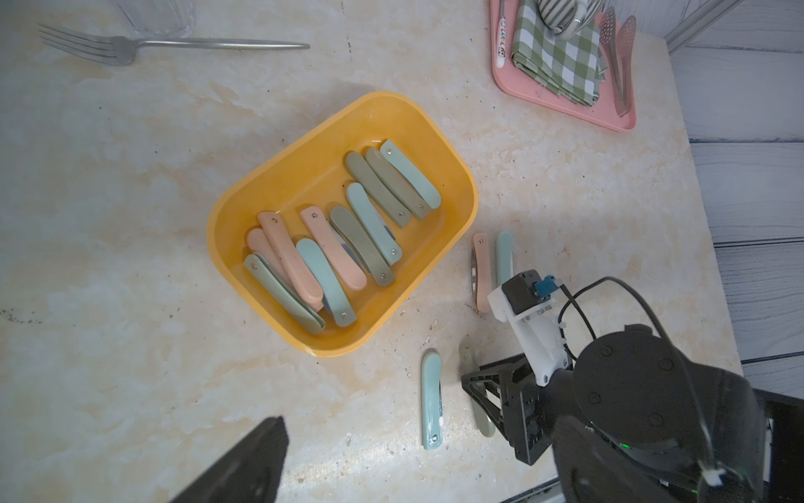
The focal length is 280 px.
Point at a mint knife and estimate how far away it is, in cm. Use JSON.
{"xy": [505, 257], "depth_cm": 38.0}
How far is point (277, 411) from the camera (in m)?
0.268
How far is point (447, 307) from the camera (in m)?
0.346
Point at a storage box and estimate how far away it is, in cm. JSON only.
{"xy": [305, 182], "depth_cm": 30.2}
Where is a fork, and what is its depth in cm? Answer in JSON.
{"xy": [174, 43], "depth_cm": 28.4}
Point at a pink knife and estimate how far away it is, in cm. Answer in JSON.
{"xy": [480, 271], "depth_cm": 36.4}
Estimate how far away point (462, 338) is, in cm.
34.6
